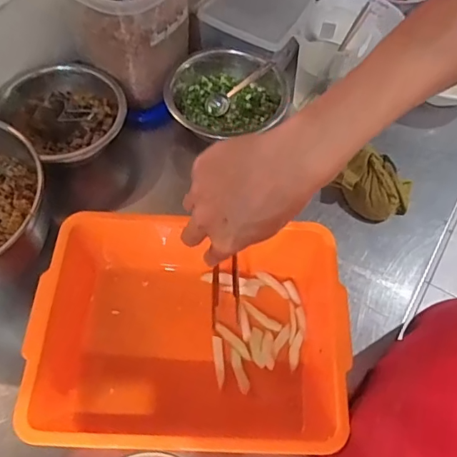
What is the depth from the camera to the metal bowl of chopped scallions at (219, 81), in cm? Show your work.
Edges: (163, 94), (290, 94)
True size parallel to the image plane ≈ 18.3 cm
Apparent size = 290 - 163 = 127 px
Focal length ≈ 480 px
Depth = focal length * true size / apparent size = 480 * 18.3 / 127 = 69.2 cm
